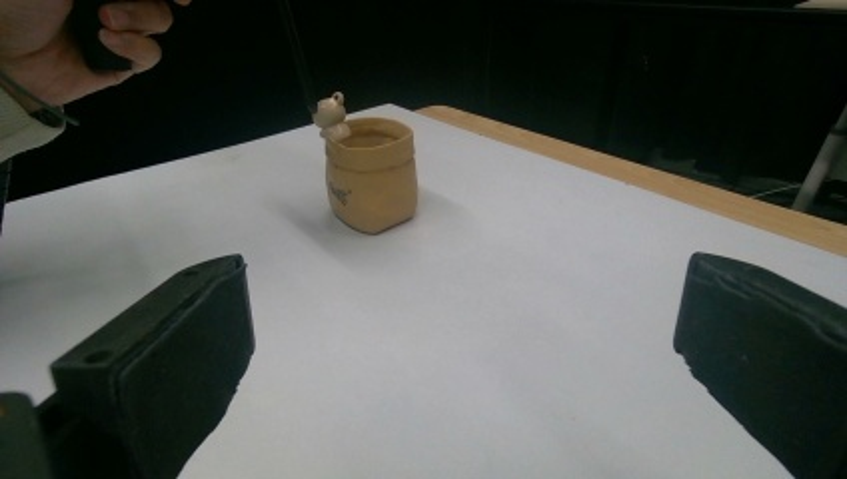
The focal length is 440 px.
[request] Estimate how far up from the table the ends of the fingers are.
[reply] 0.131 m.
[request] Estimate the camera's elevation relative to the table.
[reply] 0.198 m.
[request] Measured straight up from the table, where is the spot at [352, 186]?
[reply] 0.044 m.
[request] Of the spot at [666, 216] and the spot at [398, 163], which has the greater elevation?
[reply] The spot at [398, 163].
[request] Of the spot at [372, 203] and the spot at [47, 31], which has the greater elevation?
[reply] The spot at [47, 31].
